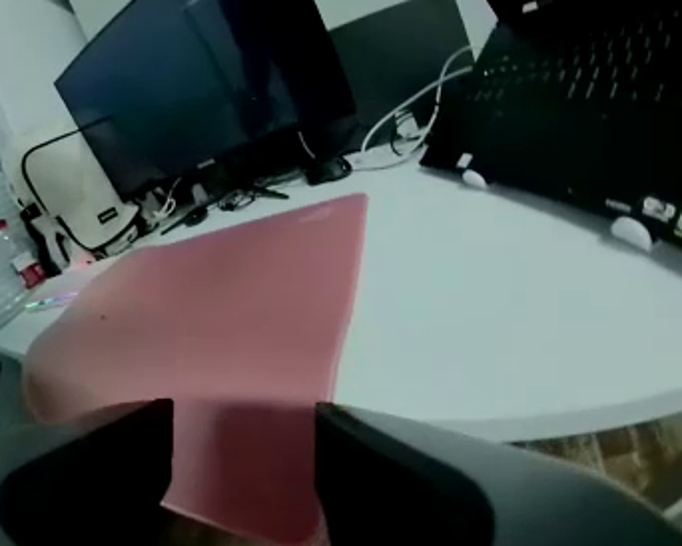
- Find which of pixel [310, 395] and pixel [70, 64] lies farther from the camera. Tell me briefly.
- Pixel [70, 64], by depth.
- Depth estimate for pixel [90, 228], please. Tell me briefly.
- 521mm, roughly.
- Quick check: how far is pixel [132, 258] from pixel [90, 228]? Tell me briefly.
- Around 202mm, point to point.
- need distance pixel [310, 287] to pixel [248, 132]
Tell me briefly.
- Looks like 384mm.
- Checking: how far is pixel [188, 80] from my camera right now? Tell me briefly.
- Roughly 435mm.
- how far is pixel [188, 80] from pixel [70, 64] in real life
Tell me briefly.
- Roughly 335mm.
